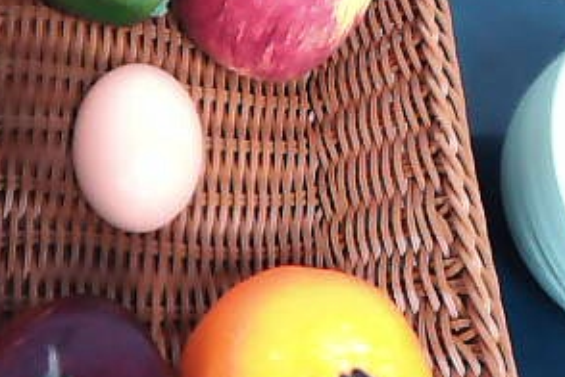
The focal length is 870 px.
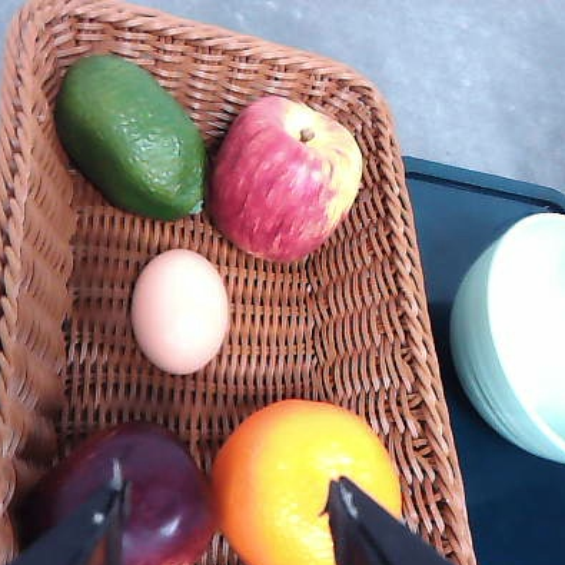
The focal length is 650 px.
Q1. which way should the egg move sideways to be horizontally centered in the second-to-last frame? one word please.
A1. right

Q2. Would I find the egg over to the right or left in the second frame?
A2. left

